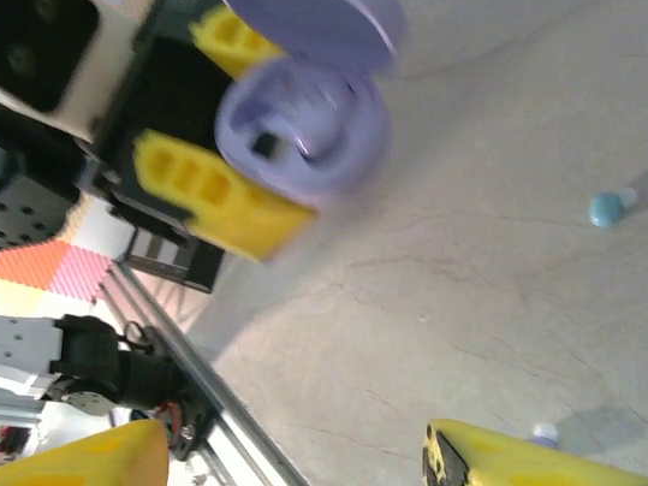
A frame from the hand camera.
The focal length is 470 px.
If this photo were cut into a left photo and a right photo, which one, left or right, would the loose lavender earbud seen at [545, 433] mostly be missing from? left
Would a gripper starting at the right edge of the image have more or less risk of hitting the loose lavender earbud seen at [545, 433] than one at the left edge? more
